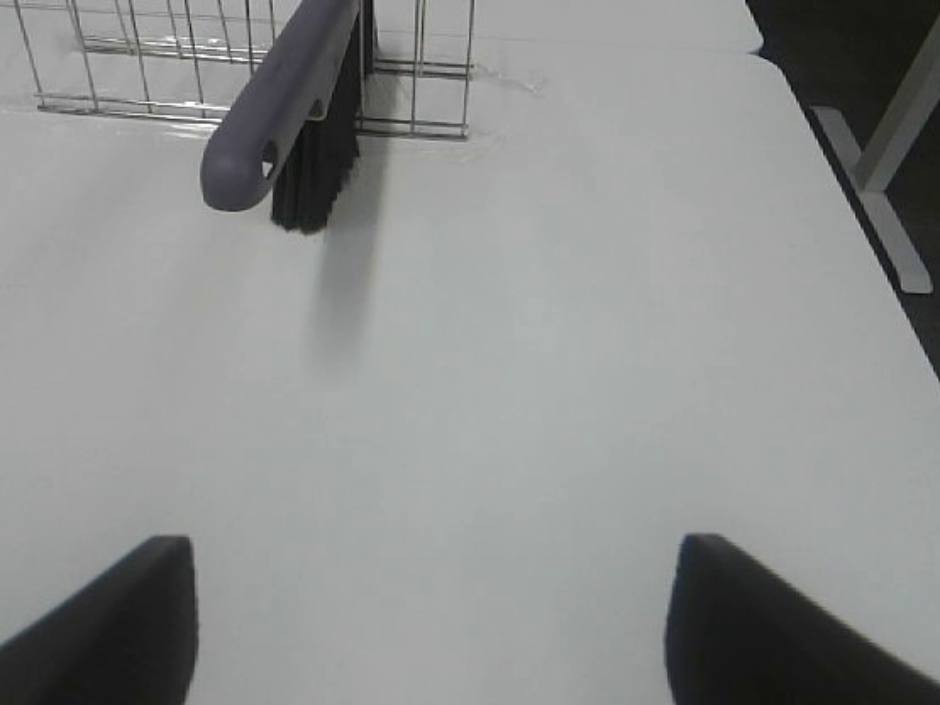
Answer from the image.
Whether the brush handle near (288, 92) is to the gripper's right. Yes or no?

No.

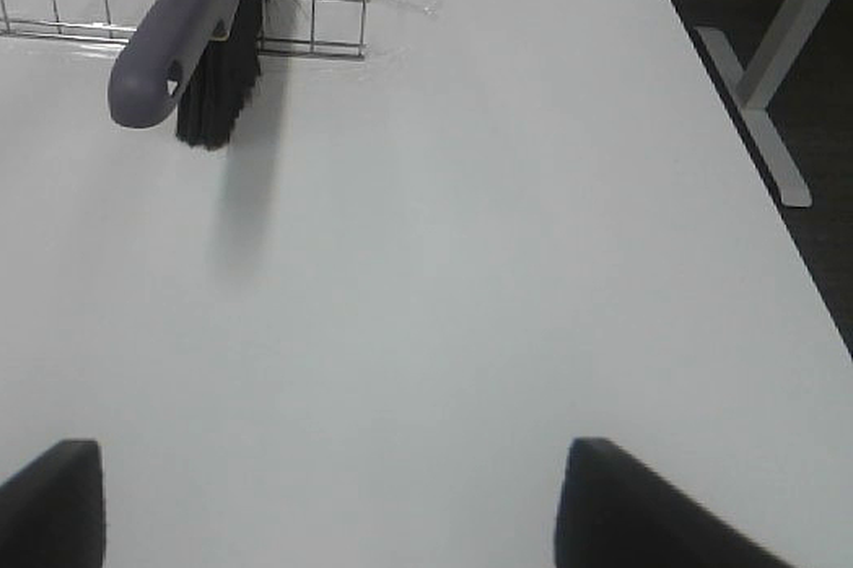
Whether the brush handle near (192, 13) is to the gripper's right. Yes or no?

No.

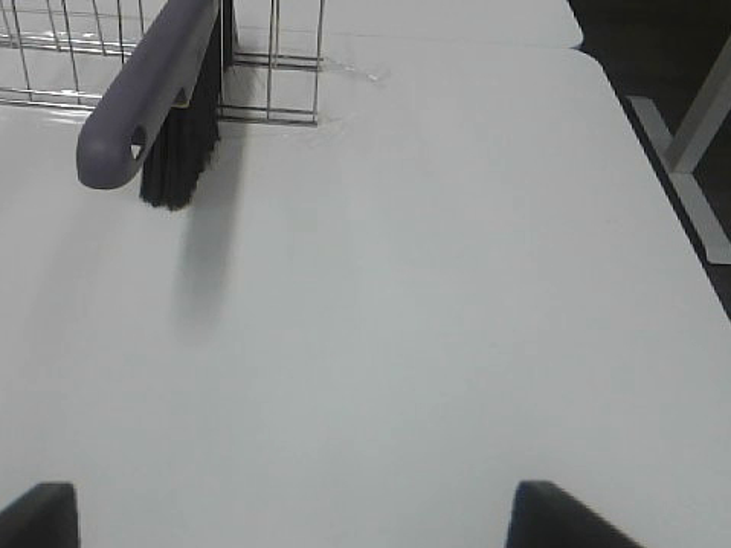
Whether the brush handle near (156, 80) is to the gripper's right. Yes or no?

No.

